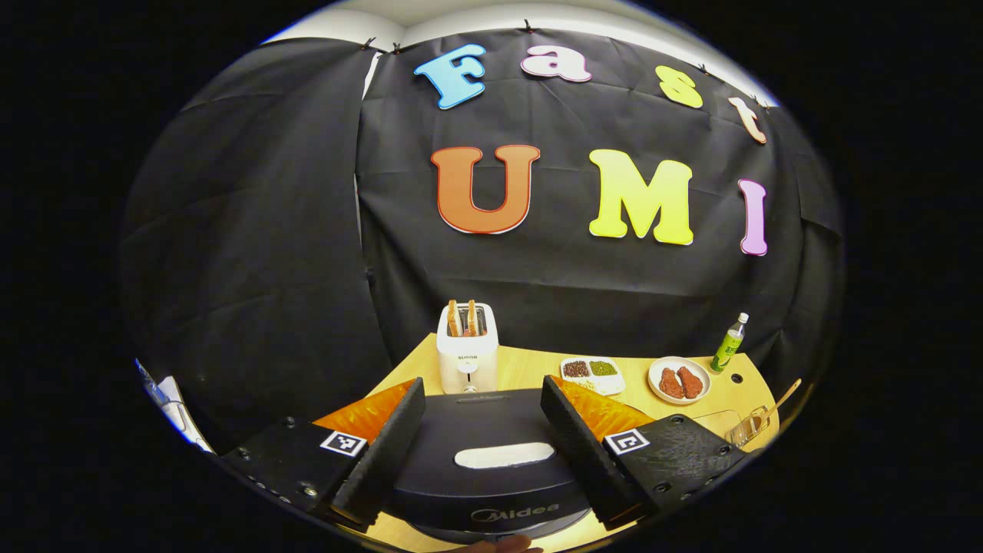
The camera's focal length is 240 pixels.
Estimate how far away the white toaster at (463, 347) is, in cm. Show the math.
Real size ~ 11.4 cm
Edges: (437, 347), (498, 347)
Size in pixels = 498 - 437 = 61 px
Distance = focal length * real size / size in pixels = 240 * 11.4 / 61 = 44.9 cm
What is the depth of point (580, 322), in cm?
71.4
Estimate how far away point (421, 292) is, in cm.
78.2
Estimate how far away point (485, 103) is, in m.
0.545
